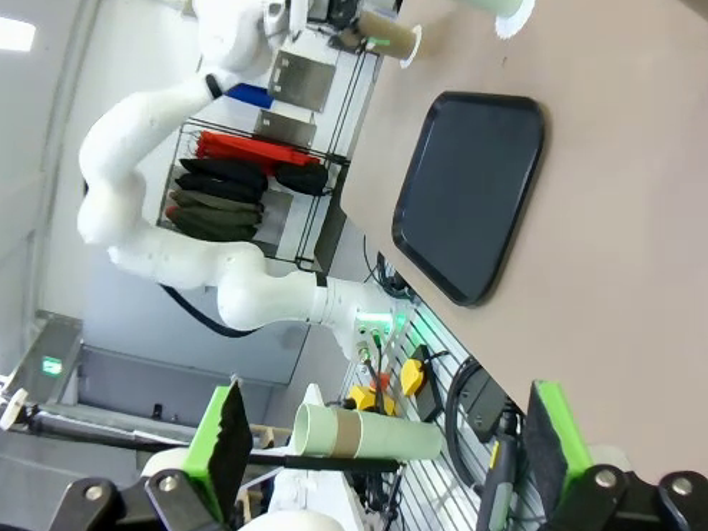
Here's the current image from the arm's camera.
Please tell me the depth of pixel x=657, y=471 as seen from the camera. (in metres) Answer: approx. 0.319m
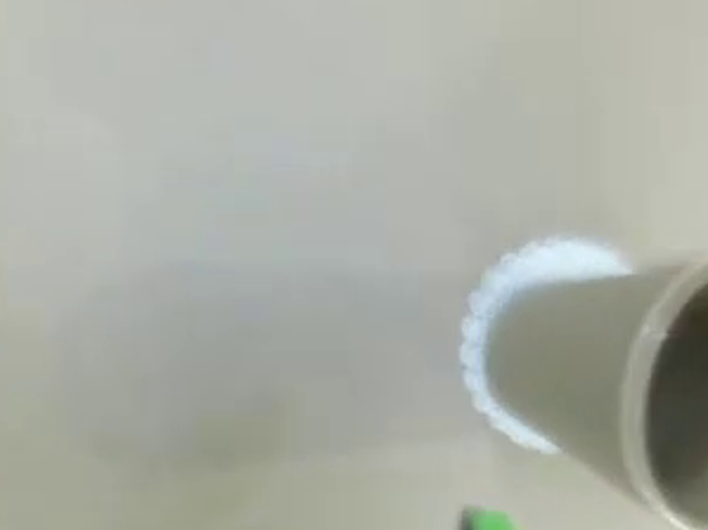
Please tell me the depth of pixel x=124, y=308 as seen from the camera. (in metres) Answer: approx. 0.356m
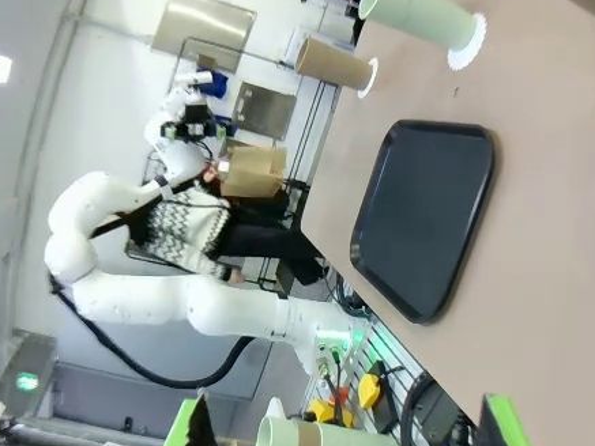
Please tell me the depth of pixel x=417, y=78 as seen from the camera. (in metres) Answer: approx. 0.811m
